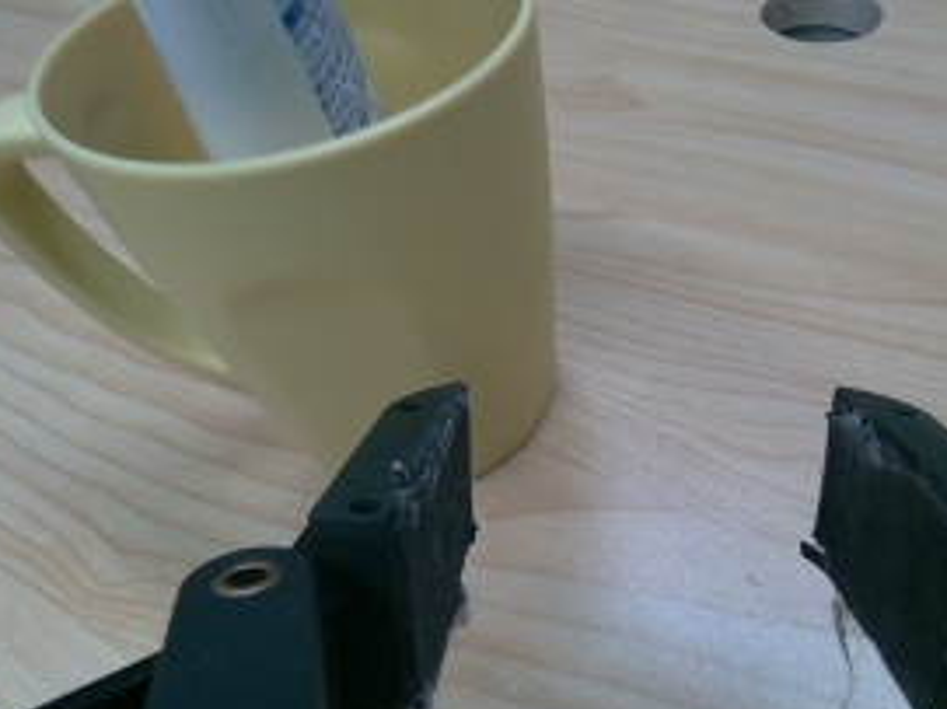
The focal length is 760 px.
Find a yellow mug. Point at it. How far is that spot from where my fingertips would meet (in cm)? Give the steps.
Where the fingertips would meet: at (645, 462), depth ≈ 11.2 cm
Yellow mug: at (347, 288), depth ≈ 12.6 cm
Ahead = object depth - fingertip depth = 12.6 - 11.2 = 1.4 cm
Right of the fingertips ≈ -4.8 cm
Down from the fingertips ≈ -2.8 cm
Straight-line distance = √(ahead² + right² + down²) = √(1.4² + (-4.8)² + (-2.8)²) = 5.7 cm
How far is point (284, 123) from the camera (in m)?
0.12
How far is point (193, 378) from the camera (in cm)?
22.2
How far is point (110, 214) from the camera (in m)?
0.12
